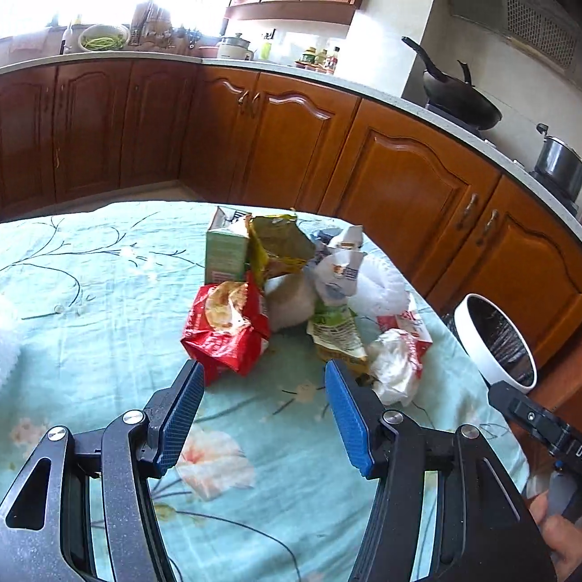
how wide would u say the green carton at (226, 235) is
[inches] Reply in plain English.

A grasp on the green carton at (226, 235) requires a jaw opening of about 1.2 inches.

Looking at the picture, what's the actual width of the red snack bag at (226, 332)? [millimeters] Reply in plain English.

The red snack bag at (226, 332) has a width of 63 millimeters.

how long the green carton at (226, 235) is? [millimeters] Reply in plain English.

Physically, the green carton at (226, 235) is about 60 millimeters in length.

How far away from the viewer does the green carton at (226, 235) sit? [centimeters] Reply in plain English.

In camera coordinates, the green carton at (226, 235) has a depth of 19.4 centimeters.

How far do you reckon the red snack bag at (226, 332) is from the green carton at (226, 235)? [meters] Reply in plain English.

From the red snack bag at (226, 332) to the green carton at (226, 235) it is 0.069 meters.

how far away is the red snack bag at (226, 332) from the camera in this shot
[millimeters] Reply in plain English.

The range from the camera to the red snack bag at (226, 332) is 191 millimeters.

